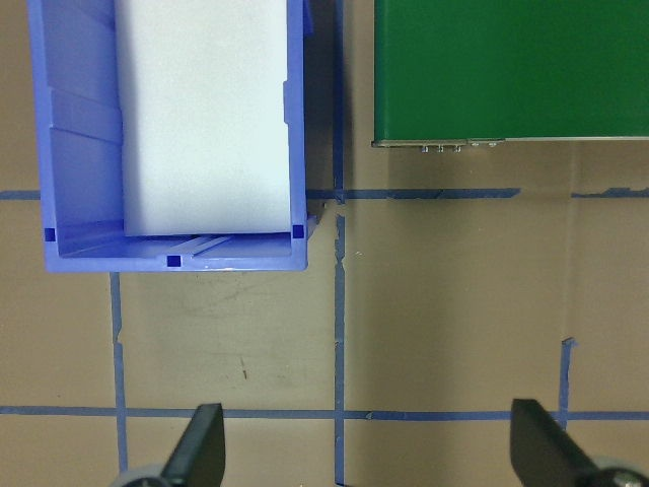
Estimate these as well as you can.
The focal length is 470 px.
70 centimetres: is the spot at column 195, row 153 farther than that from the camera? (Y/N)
N.
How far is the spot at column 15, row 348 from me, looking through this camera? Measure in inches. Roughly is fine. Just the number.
21
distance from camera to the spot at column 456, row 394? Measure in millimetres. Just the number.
508
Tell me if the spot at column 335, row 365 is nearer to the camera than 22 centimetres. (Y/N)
N.
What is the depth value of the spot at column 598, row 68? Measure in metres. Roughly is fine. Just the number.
0.40
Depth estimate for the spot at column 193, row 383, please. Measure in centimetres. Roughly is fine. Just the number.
52
